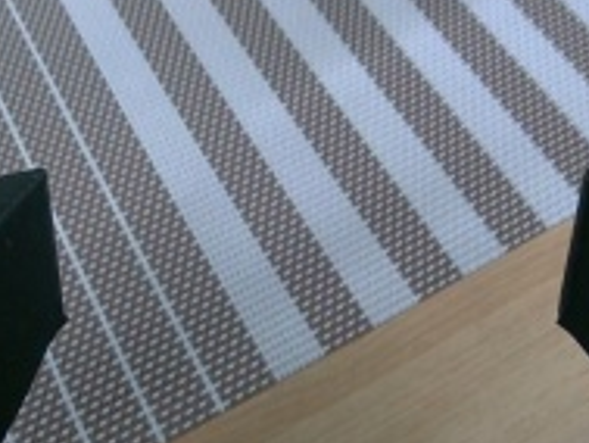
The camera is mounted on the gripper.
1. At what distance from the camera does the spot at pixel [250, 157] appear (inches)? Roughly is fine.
6 in, roughly.
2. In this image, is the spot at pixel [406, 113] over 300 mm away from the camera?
no
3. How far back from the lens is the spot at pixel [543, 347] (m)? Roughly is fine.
Somewhere near 0.14 m.
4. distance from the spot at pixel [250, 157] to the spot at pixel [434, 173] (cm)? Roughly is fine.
Looks like 4 cm.
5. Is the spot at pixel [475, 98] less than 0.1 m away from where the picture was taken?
no
